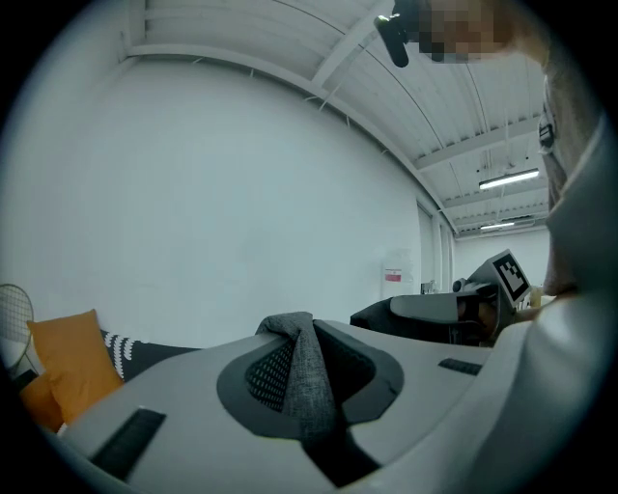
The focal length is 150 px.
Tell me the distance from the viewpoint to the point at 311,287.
92.8 cm
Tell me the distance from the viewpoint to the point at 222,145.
70.5 cm
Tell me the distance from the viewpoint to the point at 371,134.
152.5 cm
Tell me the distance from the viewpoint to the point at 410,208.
193.9 cm
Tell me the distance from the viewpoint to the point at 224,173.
71.1 cm
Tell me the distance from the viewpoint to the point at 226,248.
69.5 cm
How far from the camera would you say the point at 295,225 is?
91.9 cm
